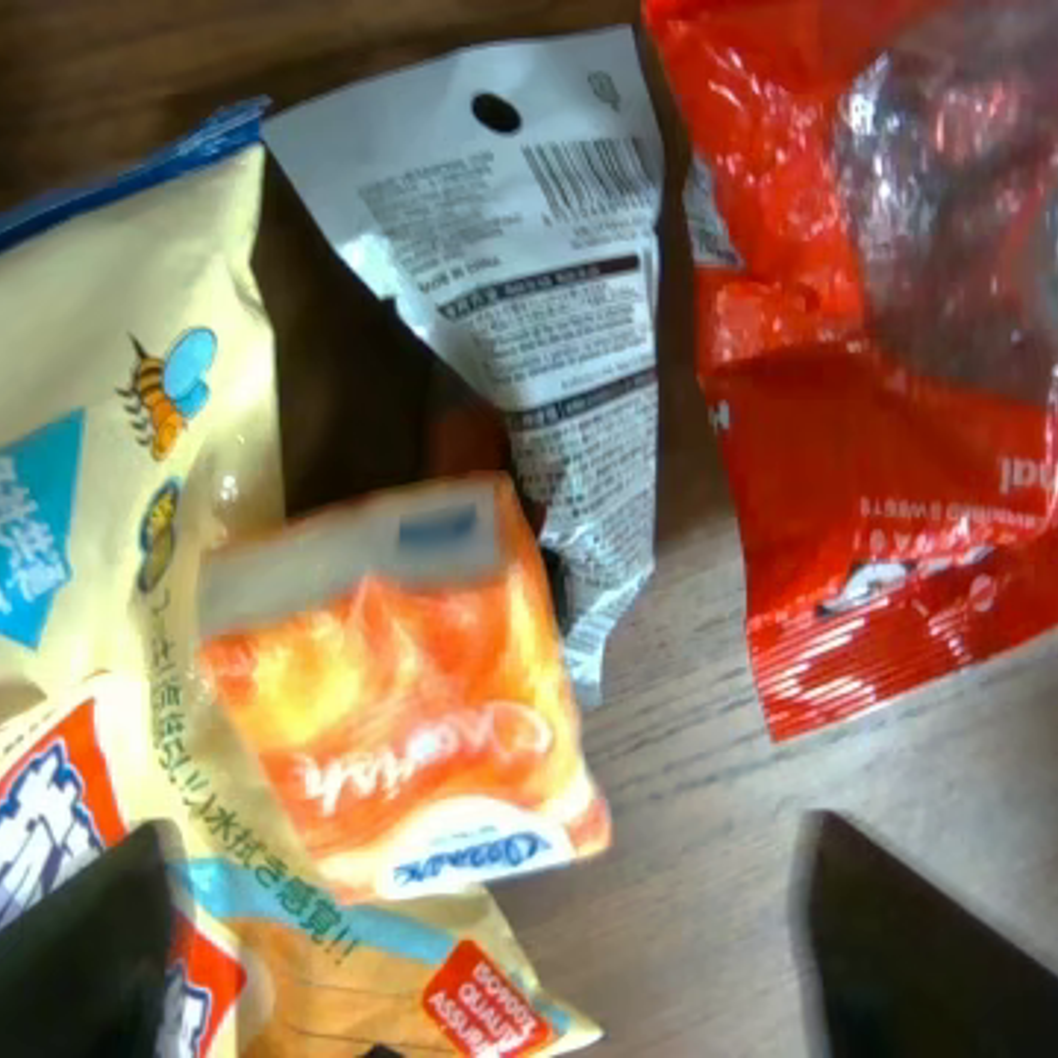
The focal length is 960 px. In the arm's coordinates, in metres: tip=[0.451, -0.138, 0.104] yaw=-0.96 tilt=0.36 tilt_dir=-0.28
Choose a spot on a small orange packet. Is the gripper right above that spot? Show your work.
Small orange packet: at (380, 630)
Spot straight below the gripper: (390, 672)
Offset right in the image ≈ -0.001 m
Offset up in the image ≈ 0.007 m
Image right, in the arm's axes = (cos(yaw), sin(yaw)) = (cos(-0.96), sin(-0.96)) = (0.574, -0.819)
Image up, in the arm's axes = (-sin(yaw), cos(yaw)) = (0.819, 0.574)
Move = offset right × image right + offset up × image up = -0.001 × (0.574, -0.819) + 0.007 × (0.819, 0.574) = (0.005, 0.005) m
Target = tip + move = (0.451, -0.138) + (0.005, 0.005) = (0.456, -0.133) m
Length of the move = √(0.005² + 0.005²) = 0.007 m
Lined up (within 0.02 m)? 0.007 < 0.02, so yes
